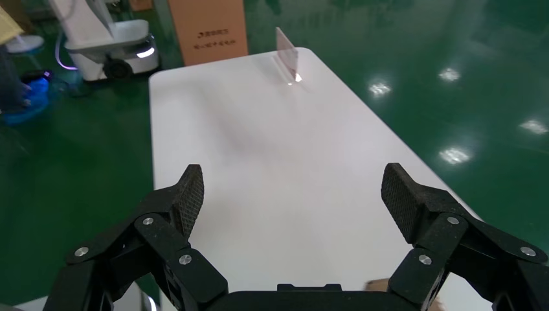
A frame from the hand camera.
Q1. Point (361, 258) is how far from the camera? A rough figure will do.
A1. about 50 centimeters

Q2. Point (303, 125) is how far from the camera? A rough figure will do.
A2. about 75 centimeters

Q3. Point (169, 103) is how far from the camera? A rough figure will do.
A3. about 86 centimeters

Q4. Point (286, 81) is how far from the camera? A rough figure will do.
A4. about 89 centimeters

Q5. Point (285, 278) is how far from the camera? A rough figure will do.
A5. about 48 centimeters

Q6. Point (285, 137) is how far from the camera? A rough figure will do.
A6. about 73 centimeters

